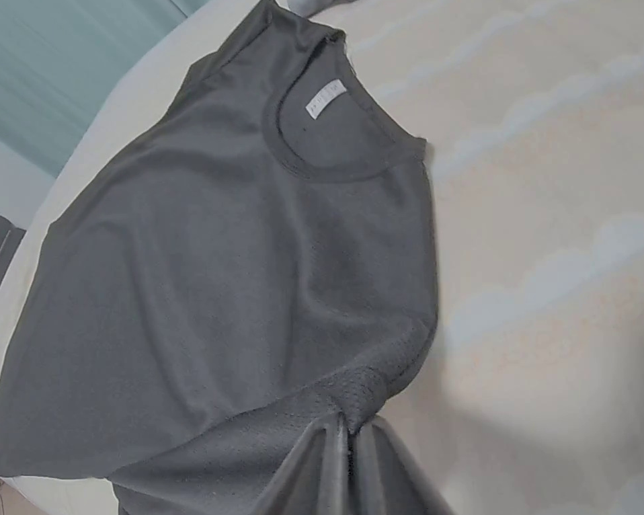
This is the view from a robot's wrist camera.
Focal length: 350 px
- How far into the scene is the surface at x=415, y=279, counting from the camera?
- 13.1 centimetres
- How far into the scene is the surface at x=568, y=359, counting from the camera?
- 9.3 centimetres
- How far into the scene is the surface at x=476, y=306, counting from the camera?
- 11.9 centimetres
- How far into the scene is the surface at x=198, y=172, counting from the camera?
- 26.6 centimetres
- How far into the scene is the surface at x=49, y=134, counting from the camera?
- 189.5 centimetres
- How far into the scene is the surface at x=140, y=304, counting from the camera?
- 23.0 centimetres
